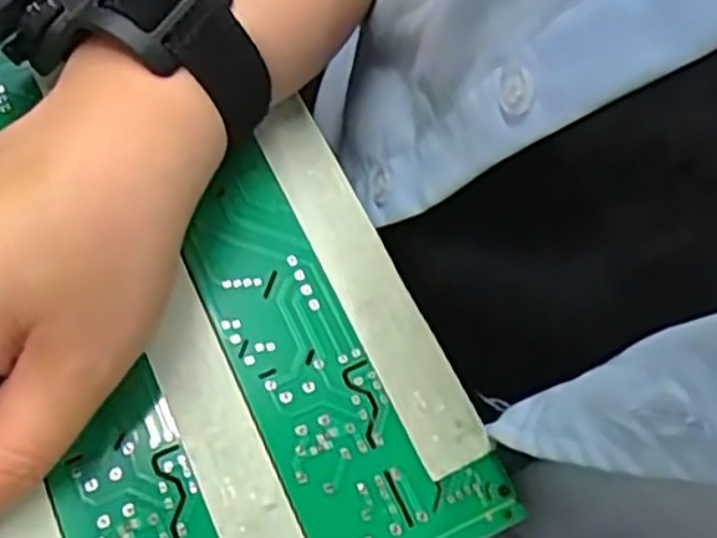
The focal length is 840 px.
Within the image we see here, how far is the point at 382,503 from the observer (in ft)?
0.766

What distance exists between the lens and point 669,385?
17.3 centimetres

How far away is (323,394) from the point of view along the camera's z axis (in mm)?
242

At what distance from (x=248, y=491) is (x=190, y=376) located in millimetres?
35

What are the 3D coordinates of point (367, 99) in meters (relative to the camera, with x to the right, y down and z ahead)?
(0.003, -0.060, 0.296)

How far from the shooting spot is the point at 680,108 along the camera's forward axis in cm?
16.6

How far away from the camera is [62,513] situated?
221 mm

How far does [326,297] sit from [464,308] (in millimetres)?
40

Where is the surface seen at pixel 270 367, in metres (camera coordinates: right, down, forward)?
(-0.026, 0.028, 0.243)

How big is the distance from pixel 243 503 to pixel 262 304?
0.056 metres

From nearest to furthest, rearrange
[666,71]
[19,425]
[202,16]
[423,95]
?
[666,71] → [19,425] → [202,16] → [423,95]

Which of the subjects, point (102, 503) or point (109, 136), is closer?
point (109, 136)

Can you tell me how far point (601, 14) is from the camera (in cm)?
17.4

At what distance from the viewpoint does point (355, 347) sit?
248mm

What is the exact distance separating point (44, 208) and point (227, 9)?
0.077 metres

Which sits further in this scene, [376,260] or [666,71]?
[376,260]

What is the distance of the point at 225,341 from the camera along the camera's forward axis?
24.5cm

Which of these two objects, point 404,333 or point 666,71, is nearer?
point 666,71

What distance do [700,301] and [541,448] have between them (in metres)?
0.064

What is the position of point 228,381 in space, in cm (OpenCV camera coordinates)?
(-3.7, 3.2, 24.0)

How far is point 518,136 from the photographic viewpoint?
0.199 meters

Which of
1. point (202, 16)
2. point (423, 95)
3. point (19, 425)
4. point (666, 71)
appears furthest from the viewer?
point (423, 95)

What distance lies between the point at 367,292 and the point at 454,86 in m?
0.067
